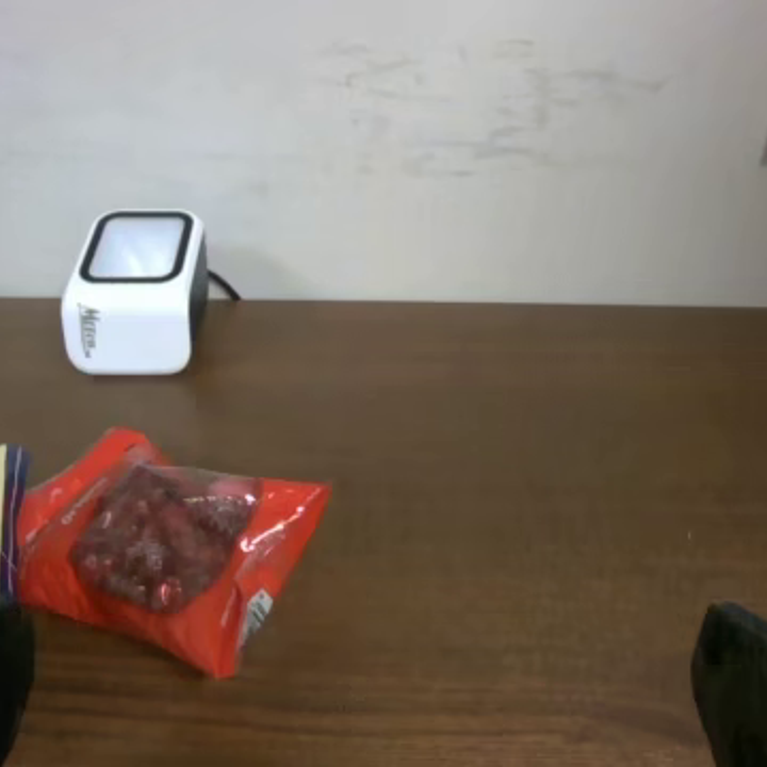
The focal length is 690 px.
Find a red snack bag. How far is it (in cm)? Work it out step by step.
Position in the image: (160, 544)
Edge pixels: (125, 631), (187, 469)
Apparent size = √((187 - 125)² + (631 - 469)²) = 173 px
Actual size ≈ 7.3 cm
Depth = focal length · actual size / apparent size = 690 · 7.3 / 173 = 29.1 cm
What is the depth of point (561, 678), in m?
0.28
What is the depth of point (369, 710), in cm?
27.0
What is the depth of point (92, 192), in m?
0.58
